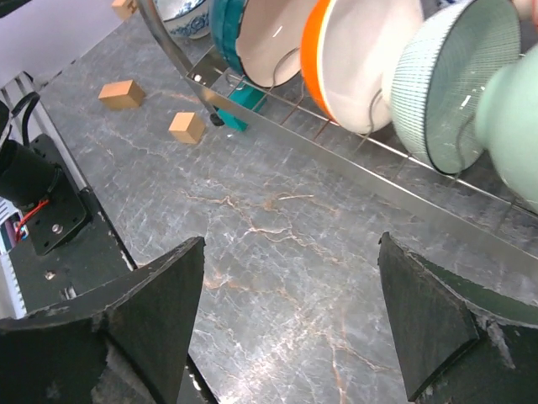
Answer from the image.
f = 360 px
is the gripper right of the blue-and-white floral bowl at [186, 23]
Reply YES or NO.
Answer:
YES
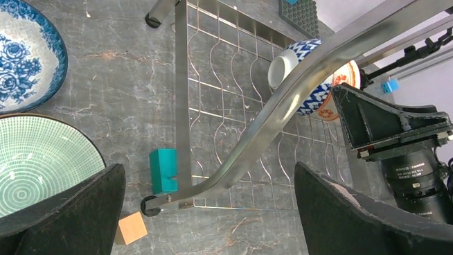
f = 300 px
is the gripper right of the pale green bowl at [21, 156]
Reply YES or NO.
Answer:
YES
